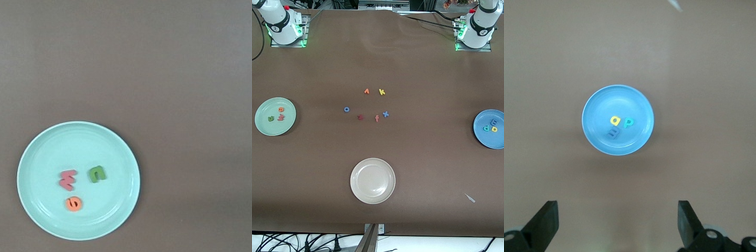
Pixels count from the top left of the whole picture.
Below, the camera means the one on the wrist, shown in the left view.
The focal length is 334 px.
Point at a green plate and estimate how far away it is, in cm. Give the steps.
Location: (110, 211)
Endpoints: (16, 181), (140, 181)
Size in the image = 140 − 16 = 124 px
Physical size ≈ 20.0 cm
Distance = focal length × physical size ÷ size in the image = 334 × 20.0 ÷ 124 = 53.9 cm
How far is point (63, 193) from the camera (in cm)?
55.8
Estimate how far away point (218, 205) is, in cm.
55.7
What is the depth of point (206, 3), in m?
0.501
